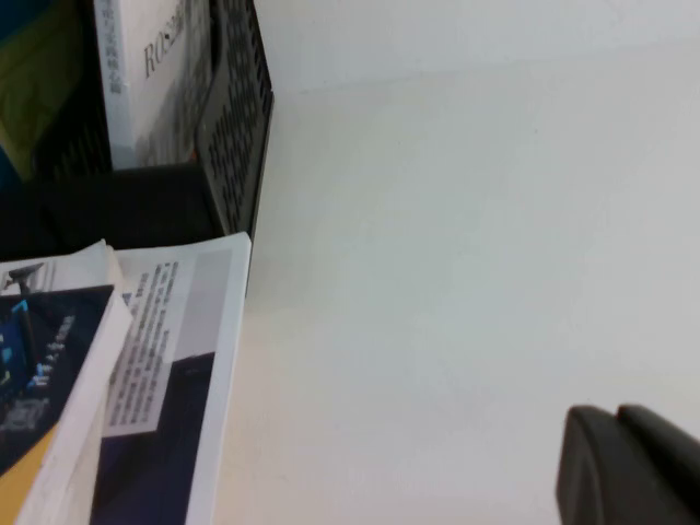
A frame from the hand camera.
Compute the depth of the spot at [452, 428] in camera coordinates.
30.7 centimeters

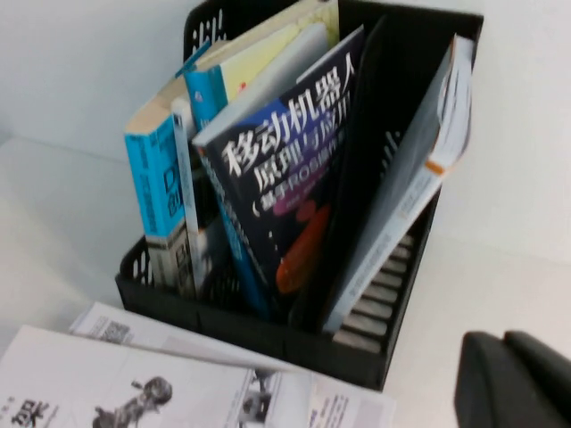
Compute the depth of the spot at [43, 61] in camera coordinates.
68.5 centimeters

